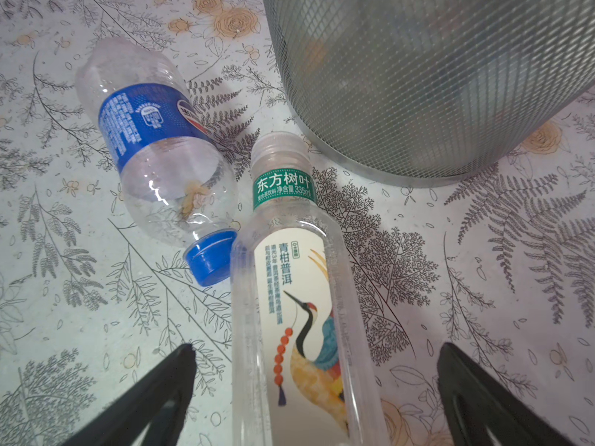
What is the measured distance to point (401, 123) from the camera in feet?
0.436

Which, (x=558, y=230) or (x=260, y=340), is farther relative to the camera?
(x=558, y=230)

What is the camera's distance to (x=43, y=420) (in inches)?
6.11

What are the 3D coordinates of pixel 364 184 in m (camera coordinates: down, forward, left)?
(-0.028, 0.188, -0.052)

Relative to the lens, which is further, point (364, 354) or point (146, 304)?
point (146, 304)

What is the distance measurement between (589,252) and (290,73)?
236mm

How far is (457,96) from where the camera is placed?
111 millimetres

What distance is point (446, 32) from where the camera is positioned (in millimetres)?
87

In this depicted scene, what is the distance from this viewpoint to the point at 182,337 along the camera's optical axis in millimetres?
163

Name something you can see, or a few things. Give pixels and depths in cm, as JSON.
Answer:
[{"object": "bin", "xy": [447, 77], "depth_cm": 10.4}]

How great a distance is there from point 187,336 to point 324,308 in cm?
10.5

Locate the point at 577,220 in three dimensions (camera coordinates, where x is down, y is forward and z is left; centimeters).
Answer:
(-0.1, 16.7, -20.5)

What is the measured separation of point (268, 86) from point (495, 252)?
8.64 inches

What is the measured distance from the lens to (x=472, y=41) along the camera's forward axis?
8.8 cm

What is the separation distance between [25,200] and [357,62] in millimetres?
252

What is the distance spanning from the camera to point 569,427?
0.434 ft

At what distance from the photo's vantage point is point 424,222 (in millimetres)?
175
